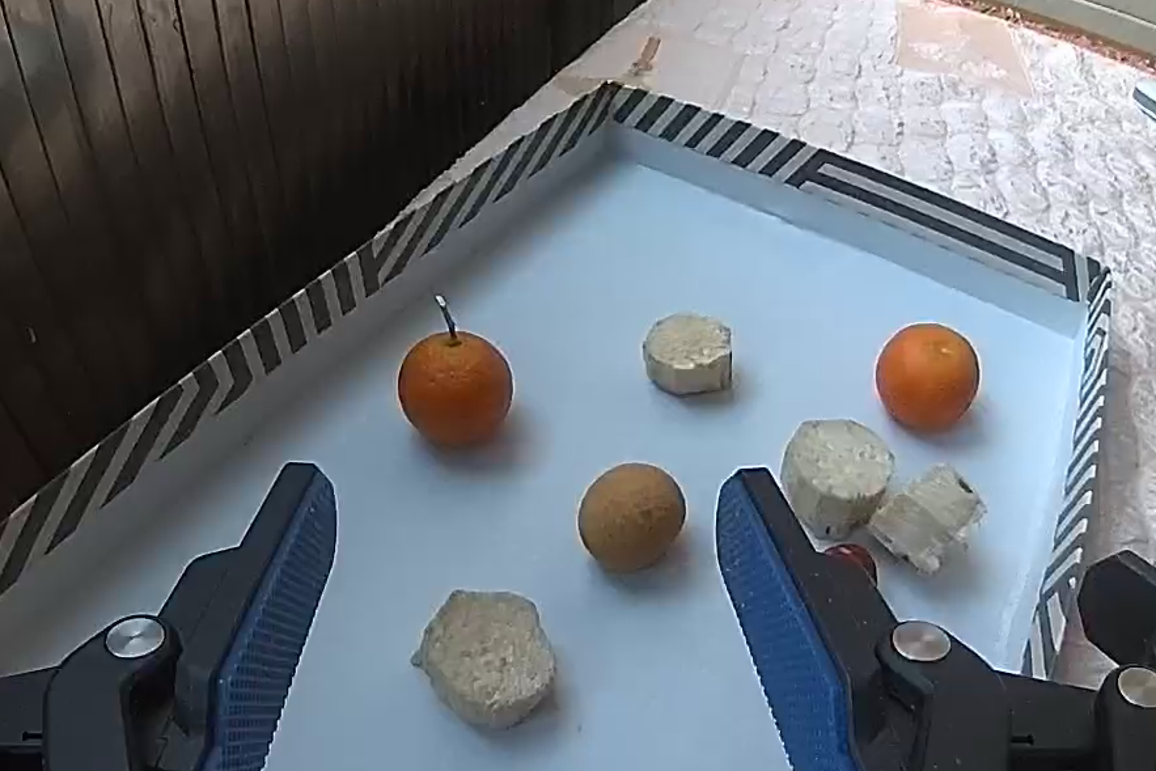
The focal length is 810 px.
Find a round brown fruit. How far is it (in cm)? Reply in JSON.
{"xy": [632, 515], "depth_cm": 18.9}
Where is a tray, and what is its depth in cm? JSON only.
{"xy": [914, 214], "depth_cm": 28.3}
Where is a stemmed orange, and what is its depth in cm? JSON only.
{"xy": [456, 390], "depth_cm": 21.6}
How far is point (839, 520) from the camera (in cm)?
19.8
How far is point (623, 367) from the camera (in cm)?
25.8
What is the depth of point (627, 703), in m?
0.172
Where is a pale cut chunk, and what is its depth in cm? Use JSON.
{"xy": [488, 659], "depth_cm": 16.6}
